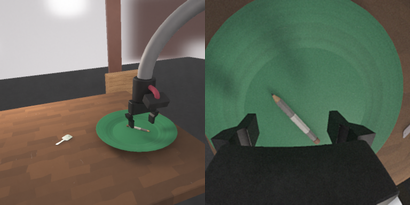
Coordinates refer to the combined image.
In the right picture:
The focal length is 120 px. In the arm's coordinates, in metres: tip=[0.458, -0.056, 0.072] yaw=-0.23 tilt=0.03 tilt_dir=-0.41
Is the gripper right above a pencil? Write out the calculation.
Pencil: pixel (295, 119)
Spot straight below the gripper: (292, 114)
Offset right in the image ≈ 0.004 m
Offset up in the image ≈ -0.005 m
Image right, in the arm's axes = (cos(yaw), sin(yaw)) = (cos(-0.23), sin(-0.23)) = (0.974, -0.228)
Image up, in the arm's axes = (-sin(yaw), cos(yaw)) = (0.228, 0.974)
Move = offset right * image right + offset up * image up = 0.004 * (0.974, -0.228) + (-0.005) * (0.228, 0.974) = (0.003, -0.006) m
New position = tip + move = (0.458, -0.056) + (0.003, -0.006) = (0.461, -0.062) m
Distance to move = sqrt(0.003^2 + (-0.006)^2) = 0.007 m
Lined up (within 0.02 m)? 0.007 < 0.02, so yes
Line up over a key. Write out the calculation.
Key: pixel (408, 128)
Spot straight below the gripper: (292, 114)
Offset right in the image ≈ 0.243 m
Offset up in the image ≈ -0.059 m
Image right, in the arm's axes = (cos(yaw), sin(yaw)) = (cos(-0.23), sin(-0.23)) = (0.974, -0.228)
Image up, in the arm's axes = (-sin(yaw), cos(yaw)) = (0.228, 0.974)
Move = offset right * image right + offset up * image up = 0.243 * (0.974, -0.228) + (-0.059) * (0.228, 0.974) = (0.223, -0.113) m
New position = tip + move = (0.458, -0.056) + (0.223, -0.113) = (0.681, -0.169) m
Distance to move = sqrt(0.223^2 + (-0.113)^2) = 0.250 m
Lined up before the move (within 0.02 m)? 0.250 >= 0.02, so no
